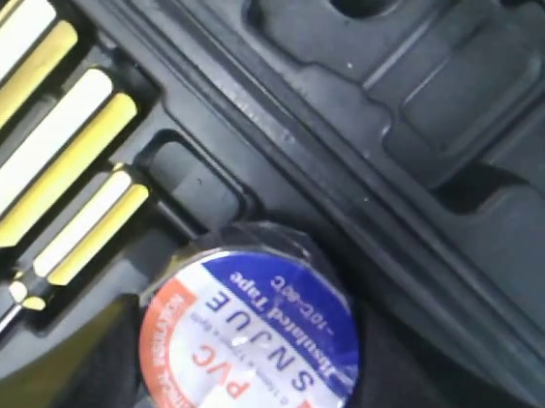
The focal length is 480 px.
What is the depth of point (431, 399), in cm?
7.5
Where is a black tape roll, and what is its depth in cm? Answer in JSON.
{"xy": [250, 353], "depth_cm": 10.8}
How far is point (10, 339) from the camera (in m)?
0.14
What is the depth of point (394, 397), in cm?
9.2
